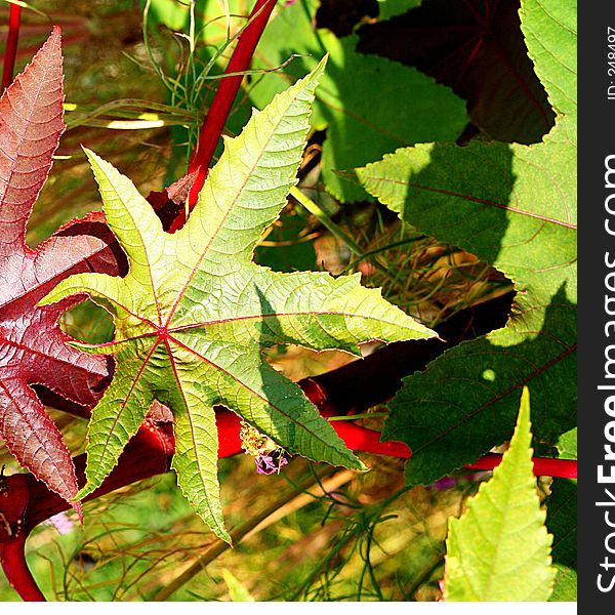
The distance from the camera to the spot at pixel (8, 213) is 11.9 inches.
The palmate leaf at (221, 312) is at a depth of 11.8 inches.
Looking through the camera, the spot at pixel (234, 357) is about 11.8 inches away.
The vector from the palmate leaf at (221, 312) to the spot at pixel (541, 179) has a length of 4.4 inches.
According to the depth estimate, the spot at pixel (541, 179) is 12.4 inches from the camera.
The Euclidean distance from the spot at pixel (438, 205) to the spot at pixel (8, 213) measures 5.2 inches.
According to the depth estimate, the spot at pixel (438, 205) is 12.3 inches from the camera.
